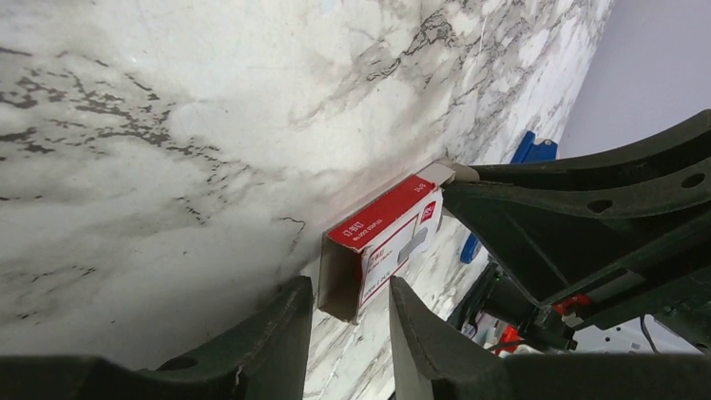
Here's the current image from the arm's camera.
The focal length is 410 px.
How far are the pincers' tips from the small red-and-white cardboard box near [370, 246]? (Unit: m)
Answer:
0.016 metres
